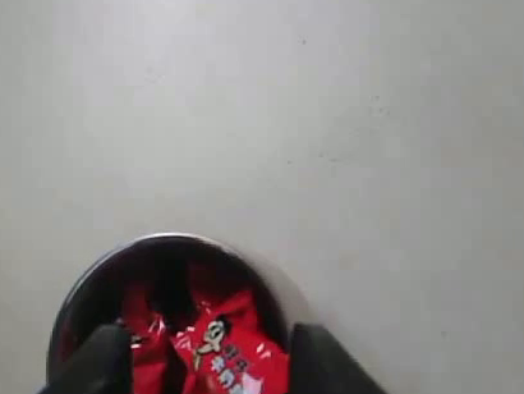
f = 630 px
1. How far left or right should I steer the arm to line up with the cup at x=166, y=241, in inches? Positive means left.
0.5
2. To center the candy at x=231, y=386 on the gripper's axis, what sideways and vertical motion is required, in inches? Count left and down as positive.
-0.2, 1.3
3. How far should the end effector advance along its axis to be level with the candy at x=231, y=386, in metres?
0.038
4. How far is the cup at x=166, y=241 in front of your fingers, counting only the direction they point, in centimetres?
5.7
